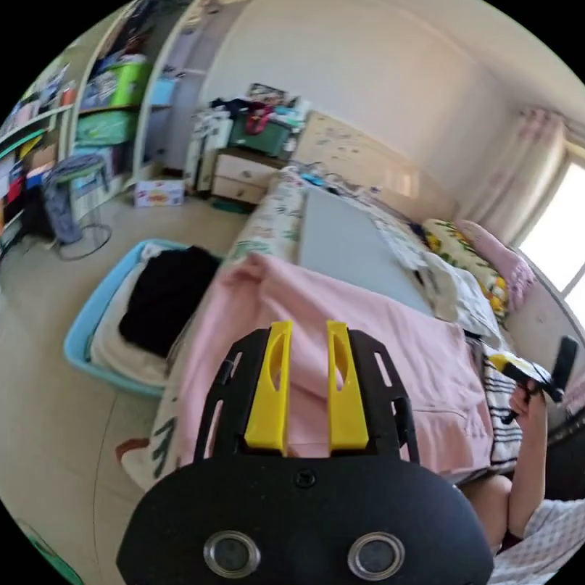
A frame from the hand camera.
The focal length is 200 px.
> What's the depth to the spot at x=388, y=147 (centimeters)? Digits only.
190.9
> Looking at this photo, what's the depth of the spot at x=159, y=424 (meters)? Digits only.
0.206
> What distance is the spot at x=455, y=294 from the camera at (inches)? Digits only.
26.7
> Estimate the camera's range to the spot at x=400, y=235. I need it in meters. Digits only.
1.522
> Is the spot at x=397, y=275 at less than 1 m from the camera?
yes
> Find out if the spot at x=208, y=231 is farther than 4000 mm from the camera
no
